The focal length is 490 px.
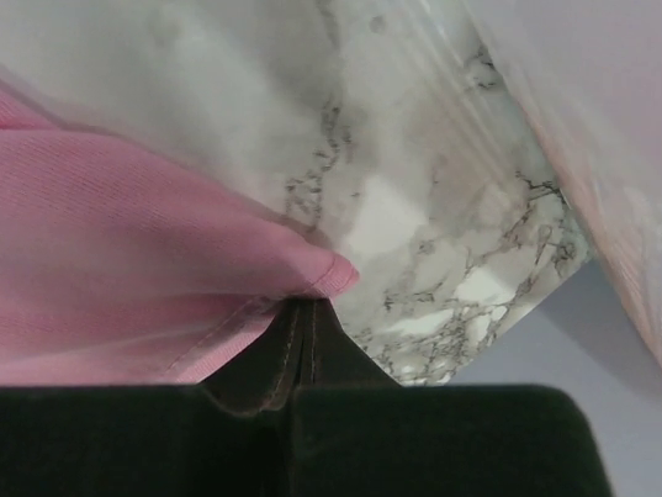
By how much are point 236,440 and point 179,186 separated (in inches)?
2.76

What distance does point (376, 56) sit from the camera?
10.8cm

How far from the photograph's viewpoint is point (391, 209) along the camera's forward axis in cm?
15.0

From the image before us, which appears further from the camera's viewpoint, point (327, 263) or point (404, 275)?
point (404, 275)

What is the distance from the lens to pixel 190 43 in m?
0.086

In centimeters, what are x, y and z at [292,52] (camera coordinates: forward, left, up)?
(9.7, 0.8, 4.0)

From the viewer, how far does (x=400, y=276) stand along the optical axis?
0.181m

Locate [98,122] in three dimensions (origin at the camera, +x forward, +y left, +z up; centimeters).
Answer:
(8.8, 4.3, 2.3)

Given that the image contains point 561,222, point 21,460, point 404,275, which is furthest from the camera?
point 561,222

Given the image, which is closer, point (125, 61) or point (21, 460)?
point (21, 460)

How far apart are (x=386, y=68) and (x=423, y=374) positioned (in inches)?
7.61

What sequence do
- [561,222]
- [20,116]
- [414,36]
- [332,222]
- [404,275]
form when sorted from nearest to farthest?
[20,116] → [414,36] → [332,222] → [404,275] → [561,222]

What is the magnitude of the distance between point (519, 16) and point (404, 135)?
40 millimetres

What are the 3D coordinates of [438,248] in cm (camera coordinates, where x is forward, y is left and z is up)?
(18.1, -4.0, 0.0)

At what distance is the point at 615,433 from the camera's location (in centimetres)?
29.4

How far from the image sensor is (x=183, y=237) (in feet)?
0.364

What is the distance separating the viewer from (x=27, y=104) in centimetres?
8.0

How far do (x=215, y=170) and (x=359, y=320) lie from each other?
9.9 centimetres

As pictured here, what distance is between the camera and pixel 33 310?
0.356ft

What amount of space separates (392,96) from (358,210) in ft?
0.118

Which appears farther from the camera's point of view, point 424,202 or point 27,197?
point 424,202

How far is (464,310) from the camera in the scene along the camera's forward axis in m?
0.233

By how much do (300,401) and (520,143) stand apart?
14.9cm
